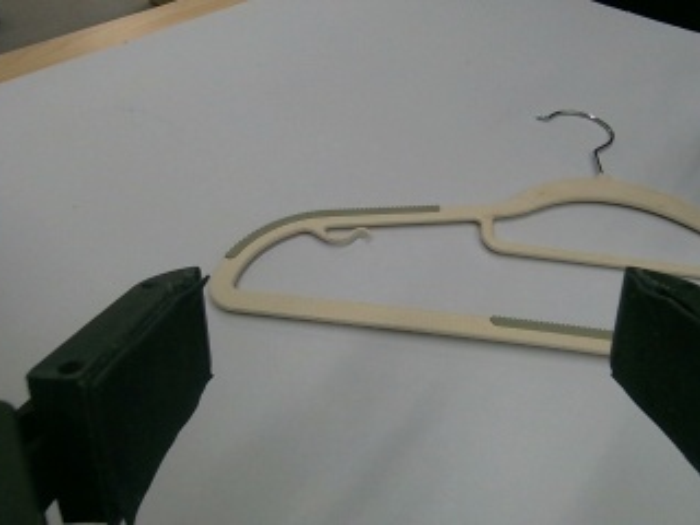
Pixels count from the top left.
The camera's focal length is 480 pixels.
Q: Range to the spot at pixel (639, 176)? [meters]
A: Close to 0.297 m.
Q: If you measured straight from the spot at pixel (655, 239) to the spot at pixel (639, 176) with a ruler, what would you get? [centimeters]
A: roughly 5.8 cm
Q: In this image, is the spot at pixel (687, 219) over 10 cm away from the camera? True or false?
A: true
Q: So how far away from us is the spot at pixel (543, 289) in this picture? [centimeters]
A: It's about 23.6 cm away.
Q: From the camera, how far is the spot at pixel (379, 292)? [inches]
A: 9.2 in, roughly.
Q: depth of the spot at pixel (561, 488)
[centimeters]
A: Roughly 17.5 cm.
